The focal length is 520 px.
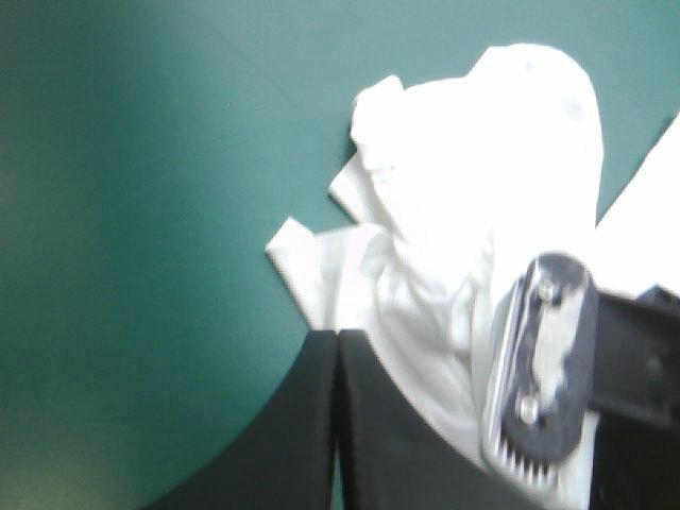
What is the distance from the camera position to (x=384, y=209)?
1.127ft

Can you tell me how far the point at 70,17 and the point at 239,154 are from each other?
161mm

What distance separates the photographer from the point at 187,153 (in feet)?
1.155

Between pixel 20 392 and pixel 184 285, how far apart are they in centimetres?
10.3

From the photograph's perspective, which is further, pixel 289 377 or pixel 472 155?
pixel 472 155

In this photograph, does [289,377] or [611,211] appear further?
[611,211]

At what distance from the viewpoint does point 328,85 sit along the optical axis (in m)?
0.381

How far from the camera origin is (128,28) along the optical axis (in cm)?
38.0

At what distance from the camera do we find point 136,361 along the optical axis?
30.5 centimetres

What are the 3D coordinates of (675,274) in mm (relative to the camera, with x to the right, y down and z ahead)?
(228, 31, 357)

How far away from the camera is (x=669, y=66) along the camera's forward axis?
1.368 feet

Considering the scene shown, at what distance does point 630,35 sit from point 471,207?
0.213 m

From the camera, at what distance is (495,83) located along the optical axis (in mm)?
389

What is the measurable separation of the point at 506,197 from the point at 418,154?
0.219 ft

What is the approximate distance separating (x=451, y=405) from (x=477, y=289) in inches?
2.83

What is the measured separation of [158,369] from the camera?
0.304 meters

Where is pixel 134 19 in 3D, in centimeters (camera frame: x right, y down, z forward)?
(-14.5, -15.1, 38.3)

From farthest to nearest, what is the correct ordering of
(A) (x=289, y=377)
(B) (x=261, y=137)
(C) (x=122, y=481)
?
(B) (x=261, y=137) → (C) (x=122, y=481) → (A) (x=289, y=377)

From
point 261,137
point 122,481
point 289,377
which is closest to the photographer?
point 289,377

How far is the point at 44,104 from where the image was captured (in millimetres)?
354

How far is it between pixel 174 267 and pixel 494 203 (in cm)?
21.4

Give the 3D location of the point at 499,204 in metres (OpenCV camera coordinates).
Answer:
(0.112, -0.017, 0.358)

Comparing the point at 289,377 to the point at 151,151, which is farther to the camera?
the point at 151,151
